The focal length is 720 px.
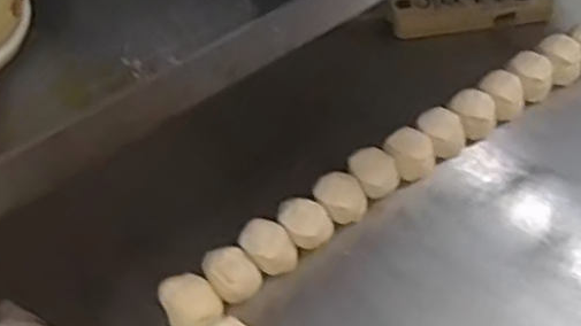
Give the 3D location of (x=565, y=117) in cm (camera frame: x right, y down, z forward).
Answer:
(29.7, -4.9, 75.8)

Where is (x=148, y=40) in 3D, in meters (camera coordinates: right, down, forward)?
(-0.083, -0.072, 0.434)

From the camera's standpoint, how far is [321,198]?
664 millimetres

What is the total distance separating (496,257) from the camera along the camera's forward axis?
2.191ft

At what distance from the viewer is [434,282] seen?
0.66 meters

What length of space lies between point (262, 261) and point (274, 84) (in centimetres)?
23.4

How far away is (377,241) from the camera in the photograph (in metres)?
0.69

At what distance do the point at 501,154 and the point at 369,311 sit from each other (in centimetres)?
22.2

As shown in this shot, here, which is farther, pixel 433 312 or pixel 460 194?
pixel 460 194

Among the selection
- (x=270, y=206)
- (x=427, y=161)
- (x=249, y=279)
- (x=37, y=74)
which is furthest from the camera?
(x=270, y=206)

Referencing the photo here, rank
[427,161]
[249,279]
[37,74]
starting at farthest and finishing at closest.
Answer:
[427,161] → [249,279] → [37,74]

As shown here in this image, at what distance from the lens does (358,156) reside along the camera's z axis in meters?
0.70

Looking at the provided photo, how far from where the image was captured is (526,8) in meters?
0.81

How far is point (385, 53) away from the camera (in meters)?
0.82

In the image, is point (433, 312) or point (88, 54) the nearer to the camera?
point (88, 54)

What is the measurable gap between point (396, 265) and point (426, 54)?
279 millimetres

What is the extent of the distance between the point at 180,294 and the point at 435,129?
0.29m

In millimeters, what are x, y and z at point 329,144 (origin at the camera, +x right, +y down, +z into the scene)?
(45, -21, 817)

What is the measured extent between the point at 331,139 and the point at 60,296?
336mm

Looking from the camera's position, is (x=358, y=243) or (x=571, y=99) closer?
(x=358, y=243)

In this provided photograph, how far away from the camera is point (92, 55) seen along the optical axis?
1.400 ft

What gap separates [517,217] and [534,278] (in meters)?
0.07

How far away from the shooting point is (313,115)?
808 millimetres
